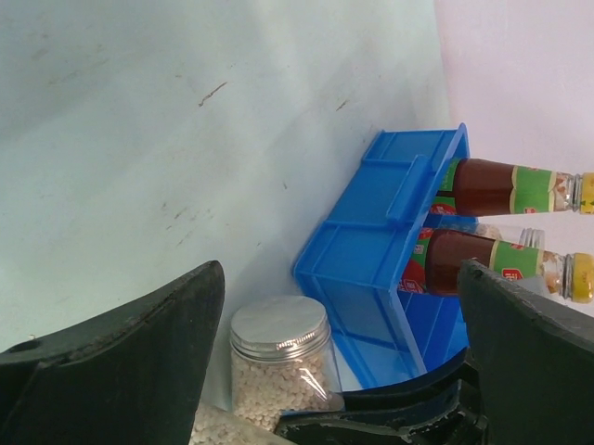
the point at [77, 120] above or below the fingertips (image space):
above
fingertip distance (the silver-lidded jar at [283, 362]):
10.0 cm
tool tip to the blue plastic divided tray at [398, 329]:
14.7 cm
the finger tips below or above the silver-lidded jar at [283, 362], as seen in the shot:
above
